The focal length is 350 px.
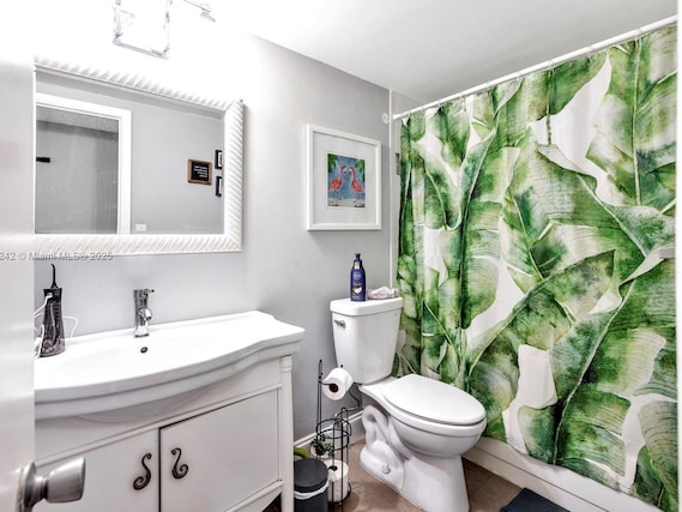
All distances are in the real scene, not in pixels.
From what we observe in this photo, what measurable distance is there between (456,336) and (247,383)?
1.14m

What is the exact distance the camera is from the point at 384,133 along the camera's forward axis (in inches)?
86.6

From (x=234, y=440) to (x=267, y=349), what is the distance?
1.03 ft

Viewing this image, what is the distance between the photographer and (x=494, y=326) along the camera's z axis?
1711mm

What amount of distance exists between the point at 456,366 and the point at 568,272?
29.4 inches

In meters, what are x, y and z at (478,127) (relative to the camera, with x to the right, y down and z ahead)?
(0.69, -0.64, 1.75)

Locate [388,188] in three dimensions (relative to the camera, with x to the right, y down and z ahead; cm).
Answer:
(31, -43, 223)

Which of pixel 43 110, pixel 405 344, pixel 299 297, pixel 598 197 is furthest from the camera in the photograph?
pixel 405 344

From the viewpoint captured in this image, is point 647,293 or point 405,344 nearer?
point 647,293

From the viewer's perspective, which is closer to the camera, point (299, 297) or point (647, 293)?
point (647, 293)

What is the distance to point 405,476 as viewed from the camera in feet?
5.40

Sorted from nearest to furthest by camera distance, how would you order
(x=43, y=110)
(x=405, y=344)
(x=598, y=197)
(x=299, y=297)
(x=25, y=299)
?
(x=25, y=299) < (x=43, y=110) < (x=598, y=197) < (x=299, y=297) < (x=405, y=344)

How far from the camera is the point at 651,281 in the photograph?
127 cm

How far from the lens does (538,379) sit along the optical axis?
1552 mm

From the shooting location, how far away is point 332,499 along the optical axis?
1.55 meters

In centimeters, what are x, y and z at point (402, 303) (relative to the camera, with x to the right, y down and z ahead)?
(35, 27, 199)

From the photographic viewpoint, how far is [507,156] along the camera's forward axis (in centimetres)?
164

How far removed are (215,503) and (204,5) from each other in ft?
5.81

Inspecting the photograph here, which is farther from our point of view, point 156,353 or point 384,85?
point 384,85

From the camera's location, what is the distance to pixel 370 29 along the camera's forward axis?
1601 millimetres

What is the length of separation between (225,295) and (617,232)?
1.62 metres

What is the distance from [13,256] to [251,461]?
1.10 metres

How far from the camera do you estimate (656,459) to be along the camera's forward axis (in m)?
1.28
